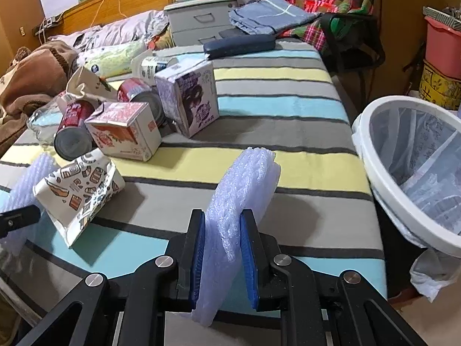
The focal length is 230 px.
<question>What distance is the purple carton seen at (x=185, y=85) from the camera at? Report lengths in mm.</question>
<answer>~209 millimeters</answer>
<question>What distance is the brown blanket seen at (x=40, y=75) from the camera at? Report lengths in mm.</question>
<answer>~602 millimeters</answer>
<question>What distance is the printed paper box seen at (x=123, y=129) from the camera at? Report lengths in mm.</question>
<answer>~201 millimeters</answer>
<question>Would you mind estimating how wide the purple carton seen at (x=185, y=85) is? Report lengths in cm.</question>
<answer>~5.9 centimeters</answer>
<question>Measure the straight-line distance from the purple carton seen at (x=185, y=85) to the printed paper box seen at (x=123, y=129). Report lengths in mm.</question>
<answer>~72 millimeters</answer>
